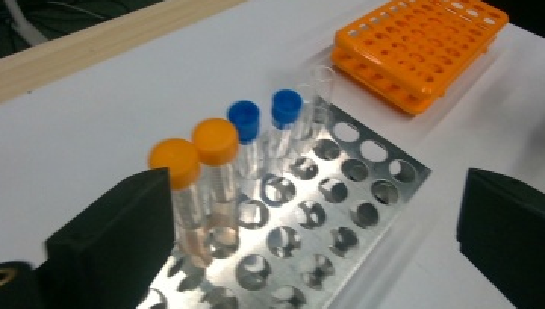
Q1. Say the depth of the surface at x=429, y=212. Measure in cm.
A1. 28.4cm

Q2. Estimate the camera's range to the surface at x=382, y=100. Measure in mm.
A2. 367mm

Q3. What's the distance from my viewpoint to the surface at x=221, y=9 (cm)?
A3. 48.6cm

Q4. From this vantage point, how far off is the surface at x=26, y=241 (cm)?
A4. 23.8cm

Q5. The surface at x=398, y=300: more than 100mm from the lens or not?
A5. yes

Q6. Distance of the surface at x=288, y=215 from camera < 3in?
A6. no

